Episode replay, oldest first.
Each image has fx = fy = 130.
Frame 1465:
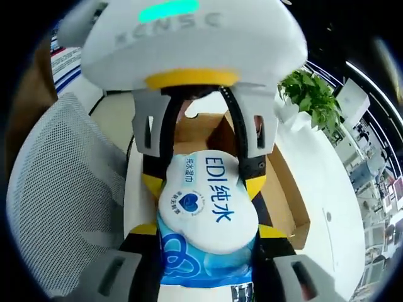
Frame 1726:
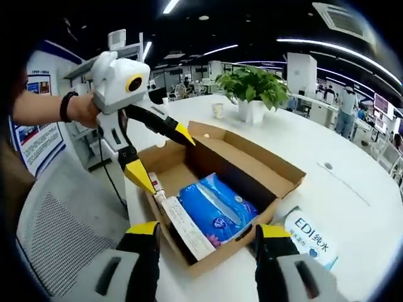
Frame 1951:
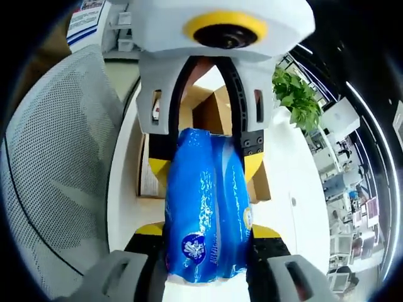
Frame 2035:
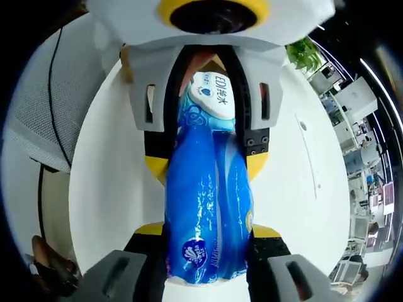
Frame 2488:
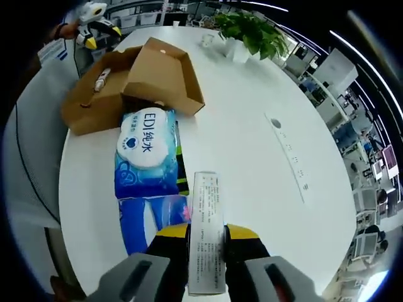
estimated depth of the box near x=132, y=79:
185 mm.
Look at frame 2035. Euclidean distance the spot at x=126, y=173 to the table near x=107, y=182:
34 mm.
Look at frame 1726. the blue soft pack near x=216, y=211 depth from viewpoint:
192 mm.
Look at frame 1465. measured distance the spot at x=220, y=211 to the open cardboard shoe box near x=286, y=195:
270 mm.
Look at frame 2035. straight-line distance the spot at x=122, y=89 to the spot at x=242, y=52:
253 mm.
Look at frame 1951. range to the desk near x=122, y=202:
202 mm.
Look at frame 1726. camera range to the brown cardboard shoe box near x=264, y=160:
334 mm.
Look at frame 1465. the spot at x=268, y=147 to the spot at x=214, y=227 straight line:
68 mm.
